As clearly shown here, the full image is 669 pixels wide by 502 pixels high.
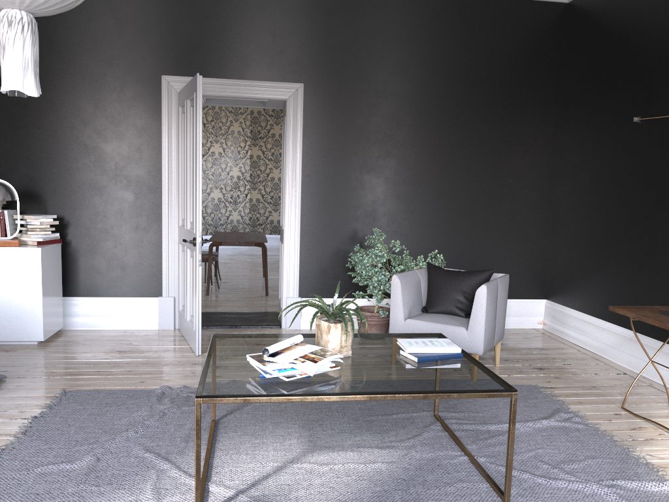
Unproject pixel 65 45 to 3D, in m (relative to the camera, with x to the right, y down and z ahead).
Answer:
(-2.57, -2.07, 5.52)

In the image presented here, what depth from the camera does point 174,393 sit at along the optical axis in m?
4.02

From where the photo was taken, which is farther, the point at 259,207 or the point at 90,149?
the point at 259,207

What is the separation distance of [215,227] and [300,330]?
8.71 metres

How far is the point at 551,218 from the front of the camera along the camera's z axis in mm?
6425

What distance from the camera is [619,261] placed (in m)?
5.24

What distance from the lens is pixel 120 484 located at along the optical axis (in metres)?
2.80

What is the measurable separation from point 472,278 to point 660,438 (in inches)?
69.4

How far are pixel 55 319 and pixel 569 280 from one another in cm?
515

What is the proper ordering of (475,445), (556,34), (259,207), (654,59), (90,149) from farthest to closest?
(259,207) → (556,34) → (90,149) → (654,59) → (475,445)

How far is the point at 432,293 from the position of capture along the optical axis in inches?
191

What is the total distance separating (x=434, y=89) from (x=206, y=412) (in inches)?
161

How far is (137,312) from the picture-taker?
589 centimetres

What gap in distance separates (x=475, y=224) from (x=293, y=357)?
4089 millimetres

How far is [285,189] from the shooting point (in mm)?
5979

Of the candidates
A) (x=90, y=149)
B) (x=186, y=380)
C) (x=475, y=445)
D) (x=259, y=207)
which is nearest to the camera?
(x=475, y=445)

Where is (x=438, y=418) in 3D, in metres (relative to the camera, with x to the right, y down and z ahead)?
(0.66, 1.00, 3.70)

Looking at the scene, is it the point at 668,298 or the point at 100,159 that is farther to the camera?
the point at 100,159

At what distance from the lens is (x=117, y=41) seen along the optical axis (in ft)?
18.3

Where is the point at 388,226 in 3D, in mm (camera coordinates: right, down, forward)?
(575, -385, 6176)

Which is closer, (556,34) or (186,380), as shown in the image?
(186,380)

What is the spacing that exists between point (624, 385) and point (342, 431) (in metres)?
2.48

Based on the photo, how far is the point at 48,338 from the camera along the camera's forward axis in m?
5.44
